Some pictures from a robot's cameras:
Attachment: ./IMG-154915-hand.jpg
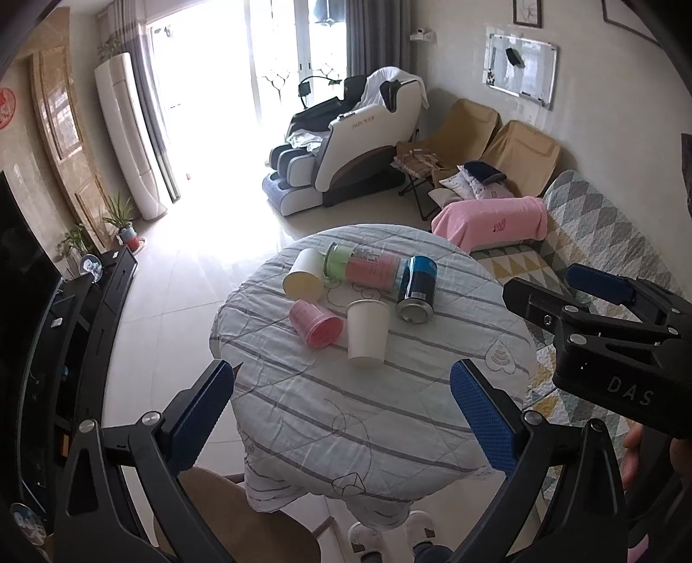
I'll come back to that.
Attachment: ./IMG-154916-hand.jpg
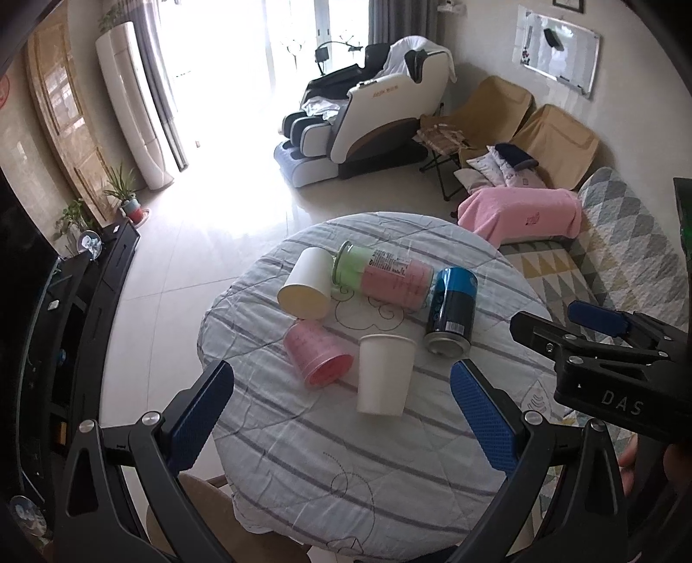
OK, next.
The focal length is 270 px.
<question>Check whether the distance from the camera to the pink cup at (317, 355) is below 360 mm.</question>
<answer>yes</answer>
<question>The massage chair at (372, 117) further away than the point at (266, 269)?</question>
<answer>yes</answer>
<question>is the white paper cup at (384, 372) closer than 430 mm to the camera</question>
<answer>yes</answer>
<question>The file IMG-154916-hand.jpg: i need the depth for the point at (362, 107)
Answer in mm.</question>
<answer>1319</answer>
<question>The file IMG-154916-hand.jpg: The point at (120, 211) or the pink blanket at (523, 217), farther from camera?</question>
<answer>point at (120, 211)</answer>
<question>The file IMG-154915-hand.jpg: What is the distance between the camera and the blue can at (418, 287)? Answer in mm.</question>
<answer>421</answer>
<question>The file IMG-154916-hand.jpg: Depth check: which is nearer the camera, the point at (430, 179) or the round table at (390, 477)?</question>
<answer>round table at (390, 477)</answer>
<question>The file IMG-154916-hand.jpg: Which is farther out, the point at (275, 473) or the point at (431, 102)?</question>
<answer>point at (431, 102)</answer>
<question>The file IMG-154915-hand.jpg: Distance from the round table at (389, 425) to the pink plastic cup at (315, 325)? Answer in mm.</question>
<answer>177</answer>
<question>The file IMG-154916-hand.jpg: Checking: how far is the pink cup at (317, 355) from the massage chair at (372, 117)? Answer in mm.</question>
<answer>1602</answer>
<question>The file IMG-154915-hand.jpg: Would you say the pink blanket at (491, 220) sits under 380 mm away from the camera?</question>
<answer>no</answer>
